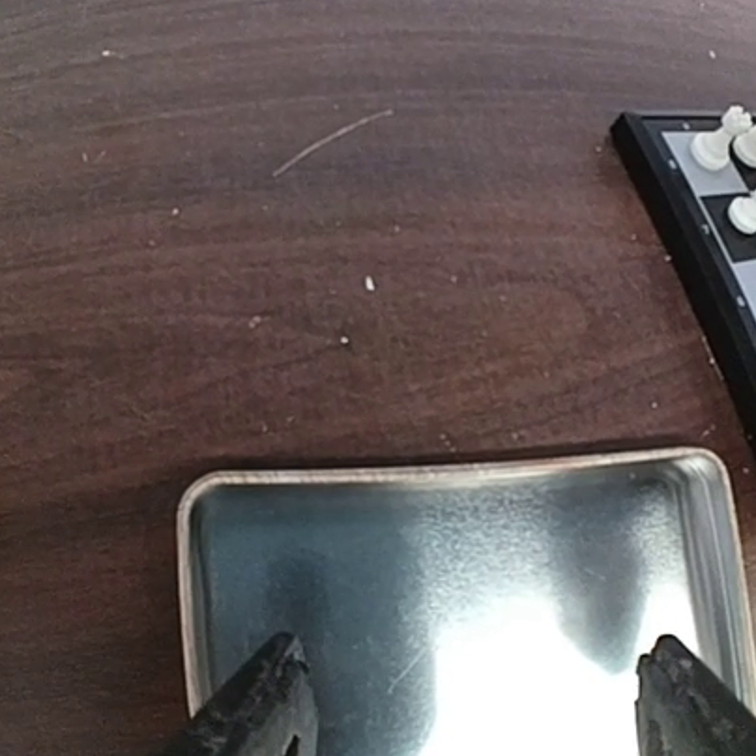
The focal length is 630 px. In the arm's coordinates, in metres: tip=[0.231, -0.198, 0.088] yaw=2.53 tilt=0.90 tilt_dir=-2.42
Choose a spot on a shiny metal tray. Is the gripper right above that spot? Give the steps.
Shiny metal tray: at (476, 605)
Spot straight below the gripper: (397, 647)
Gap right in the picture: about 0.022 m
Gap up in the picture: about 0.012 m
Picture right, in the arm's axes = (cos(yaw), sin(yaw)) = (cos(2.53), sin(2.53)) = (-0.819, 0.574)
Picture up, in the arm's axes = (-sin(yaw), cos(yaw)) = (-0.574, -0.819)
Move = gap right * picture right + gap up * picture up = 0.022 * (-0.819, 0.574) + 0.012 * (-0.574, -0.819) = (-0.025, 0.003) m
New position = tip + move = (0.231, -0.198) + (-0.025, 0.003) = (0.206, -0.195) m
Length of the move = sqrt((-0.025)^2 + 0.003^2) = 0.025 m
Lined up (within 0.02 m)? 0.025 >= 0.02, so no
